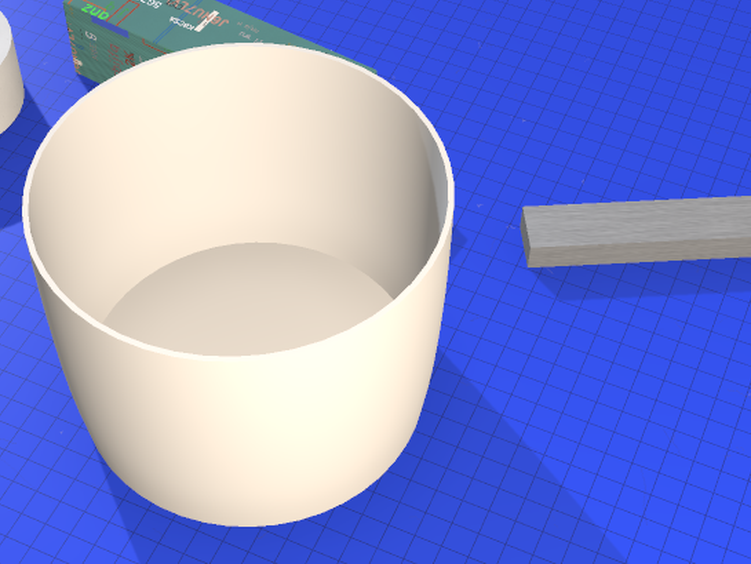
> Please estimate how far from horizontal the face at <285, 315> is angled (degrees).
0
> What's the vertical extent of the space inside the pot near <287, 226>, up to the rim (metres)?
0.15
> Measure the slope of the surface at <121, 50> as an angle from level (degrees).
90
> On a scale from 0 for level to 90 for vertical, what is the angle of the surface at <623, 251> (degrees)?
90
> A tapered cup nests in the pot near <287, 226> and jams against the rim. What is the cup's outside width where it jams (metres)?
0.20
